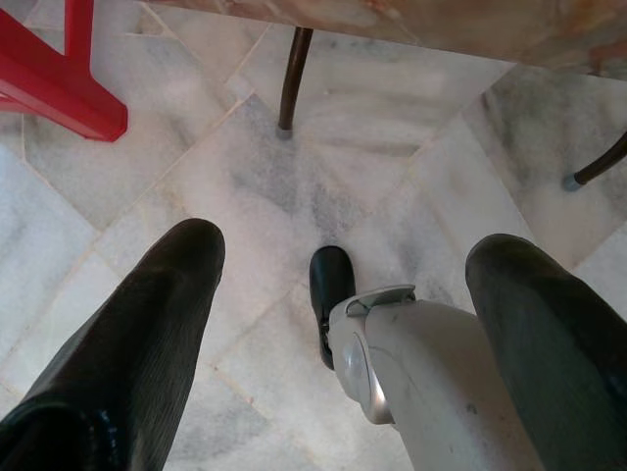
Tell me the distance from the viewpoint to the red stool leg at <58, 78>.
49.5 cm
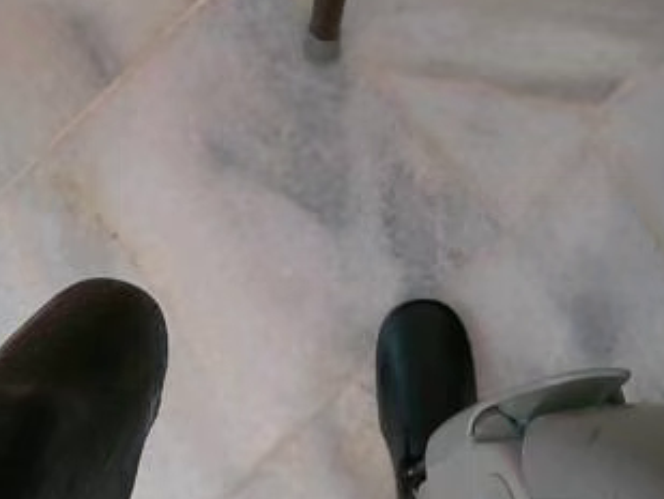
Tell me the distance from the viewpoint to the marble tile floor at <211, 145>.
65.0 cm
